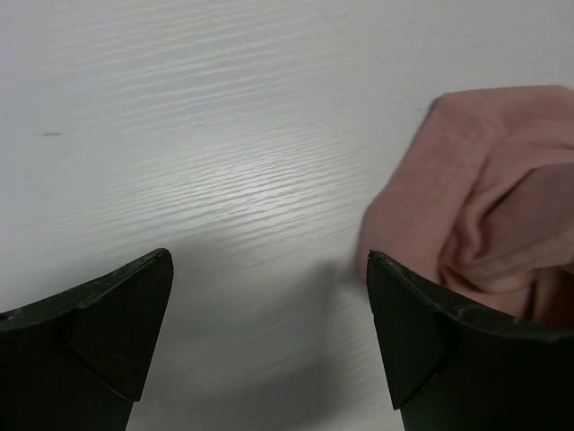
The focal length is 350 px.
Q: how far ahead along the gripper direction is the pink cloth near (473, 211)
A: about 29 mm
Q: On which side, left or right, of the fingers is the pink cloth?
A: right
